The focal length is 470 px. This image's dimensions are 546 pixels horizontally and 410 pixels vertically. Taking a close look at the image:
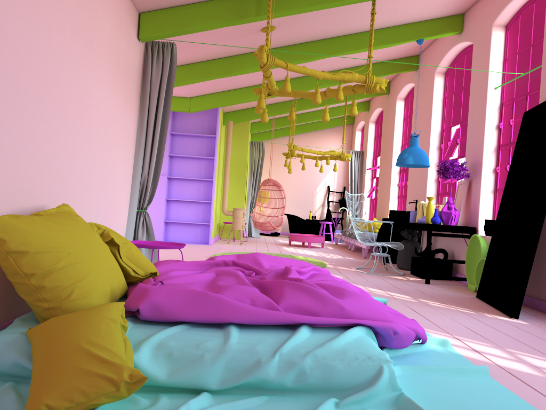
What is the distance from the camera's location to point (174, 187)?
1028 cm

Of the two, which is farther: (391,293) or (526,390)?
(391,293)

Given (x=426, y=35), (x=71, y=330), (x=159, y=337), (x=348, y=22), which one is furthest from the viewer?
(x=426, y=35)

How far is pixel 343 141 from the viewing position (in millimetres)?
11014

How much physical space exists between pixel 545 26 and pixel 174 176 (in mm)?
7339

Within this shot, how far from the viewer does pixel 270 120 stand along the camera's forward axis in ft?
43.8

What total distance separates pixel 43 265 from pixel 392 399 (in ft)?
5.95

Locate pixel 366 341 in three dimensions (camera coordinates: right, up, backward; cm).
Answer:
(50, -70, -252)

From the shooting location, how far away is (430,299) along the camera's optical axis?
17.2 feet

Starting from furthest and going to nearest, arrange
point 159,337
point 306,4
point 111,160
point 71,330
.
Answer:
point 306,4 → point 111,160 → point 159,337 → point 71,330

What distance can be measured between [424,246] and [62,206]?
22.4 feet

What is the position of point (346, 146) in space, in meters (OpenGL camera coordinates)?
(2.45, 2.12, -15.67)

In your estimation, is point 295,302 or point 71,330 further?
point 295,302

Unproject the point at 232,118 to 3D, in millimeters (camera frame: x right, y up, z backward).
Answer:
(-963, 2191, -11312)

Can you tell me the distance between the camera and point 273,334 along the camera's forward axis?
251 cm

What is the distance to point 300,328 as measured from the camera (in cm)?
256

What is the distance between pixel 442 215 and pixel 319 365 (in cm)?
493

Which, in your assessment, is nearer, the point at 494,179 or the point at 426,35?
the point at 494,179

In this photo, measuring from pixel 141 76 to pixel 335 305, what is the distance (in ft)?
13.0

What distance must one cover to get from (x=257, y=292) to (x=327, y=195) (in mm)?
13108

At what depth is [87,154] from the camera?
3.94 meters

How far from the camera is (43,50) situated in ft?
9.98

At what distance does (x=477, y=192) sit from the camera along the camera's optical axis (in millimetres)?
6557
